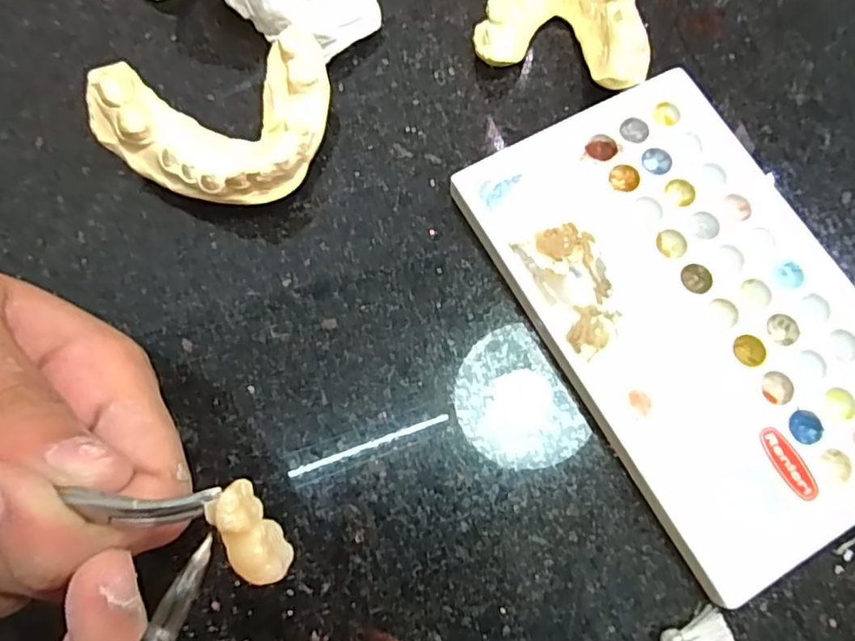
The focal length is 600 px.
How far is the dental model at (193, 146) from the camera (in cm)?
19.5
